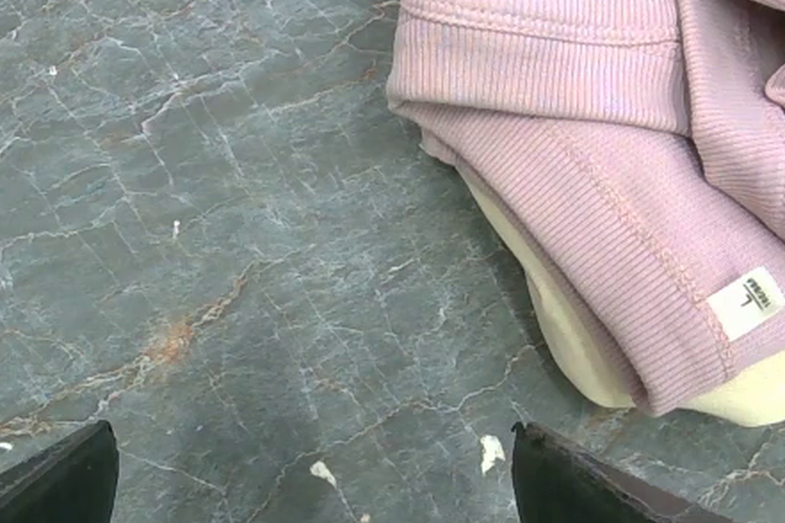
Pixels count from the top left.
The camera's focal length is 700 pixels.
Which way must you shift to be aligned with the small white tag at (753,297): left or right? right
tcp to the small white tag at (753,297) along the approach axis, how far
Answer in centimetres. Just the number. 3.6
